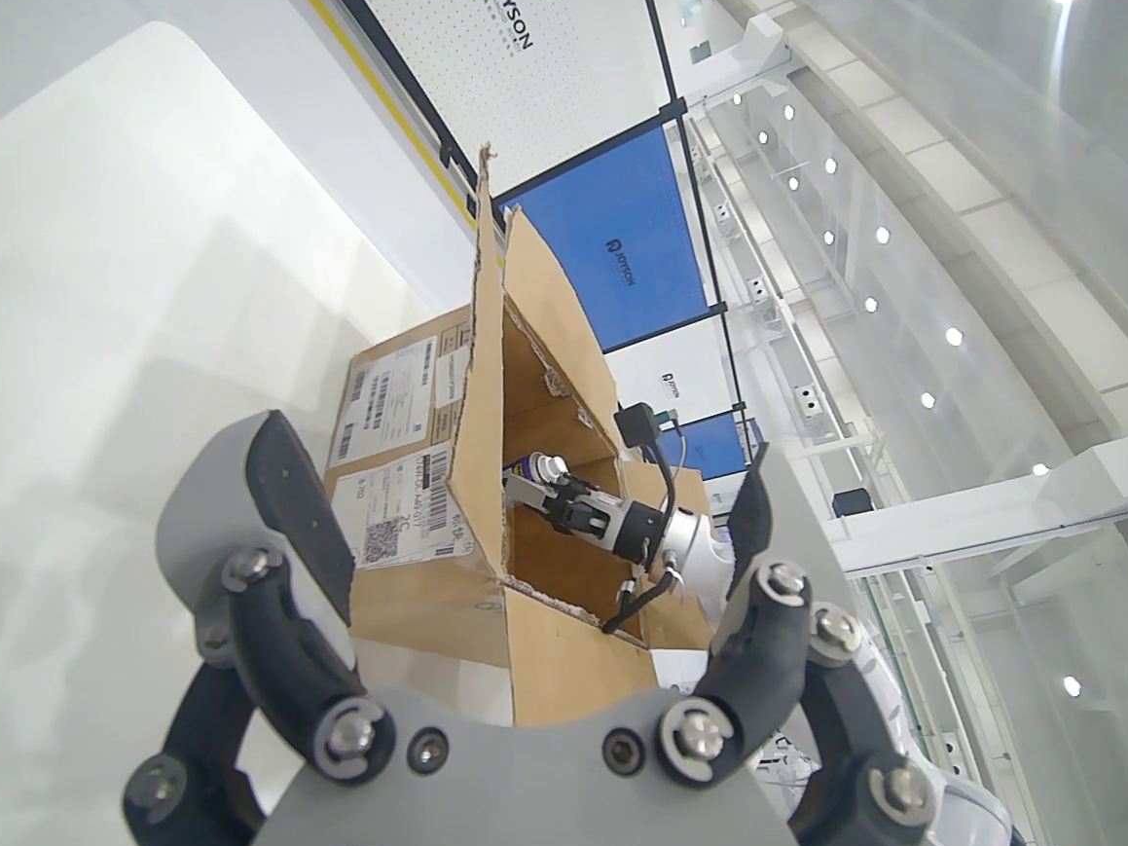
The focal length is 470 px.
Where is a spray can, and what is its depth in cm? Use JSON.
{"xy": [539, 467], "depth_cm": 46.3}
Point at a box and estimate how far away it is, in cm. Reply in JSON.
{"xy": [513, 357], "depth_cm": 44.1}
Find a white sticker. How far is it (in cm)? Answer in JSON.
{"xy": [396, 514], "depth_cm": 30.6}
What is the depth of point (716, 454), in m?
5.042
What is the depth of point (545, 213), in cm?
257.6
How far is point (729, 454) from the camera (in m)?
5.054
